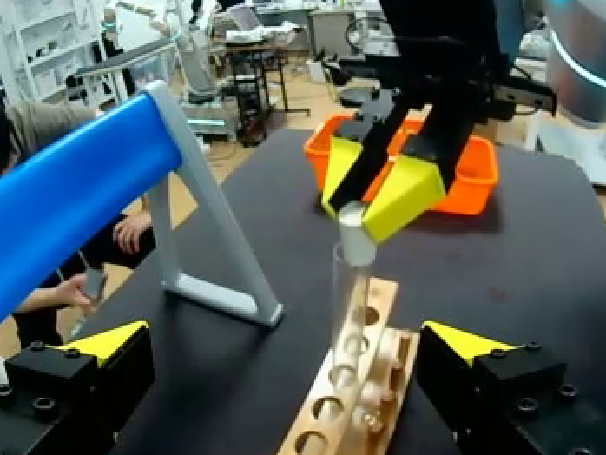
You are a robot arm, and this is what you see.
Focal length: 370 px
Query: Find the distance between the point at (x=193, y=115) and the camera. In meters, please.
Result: 2.627 meters.
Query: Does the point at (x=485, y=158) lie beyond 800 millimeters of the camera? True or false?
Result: False.
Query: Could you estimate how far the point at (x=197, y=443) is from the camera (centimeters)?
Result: 29.7 centimeters.
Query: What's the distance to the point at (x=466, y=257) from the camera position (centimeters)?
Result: 45.4 centimeters.
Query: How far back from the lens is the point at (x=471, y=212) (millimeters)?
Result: 518 millimeters.
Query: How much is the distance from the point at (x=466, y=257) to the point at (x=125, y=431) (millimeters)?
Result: 450 millimeters.
